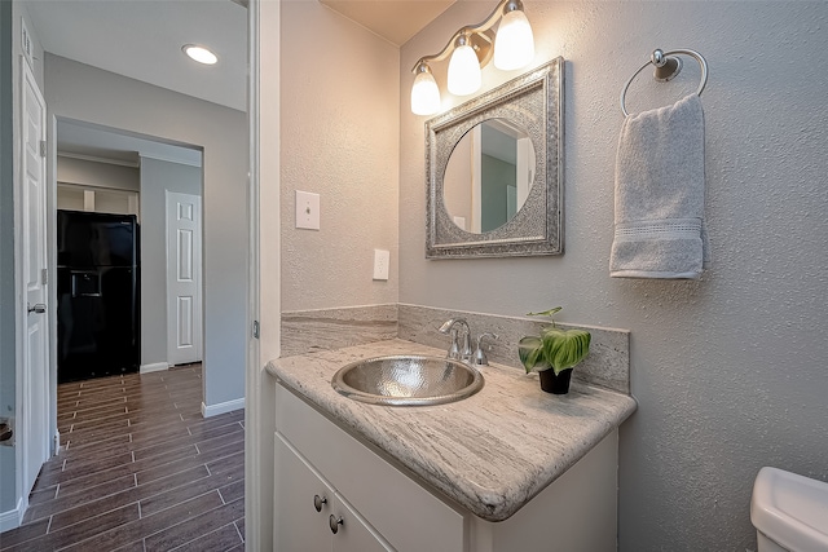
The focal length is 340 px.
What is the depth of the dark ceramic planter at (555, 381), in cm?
80.8
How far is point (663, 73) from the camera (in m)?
0.740
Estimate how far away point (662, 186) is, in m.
0.708
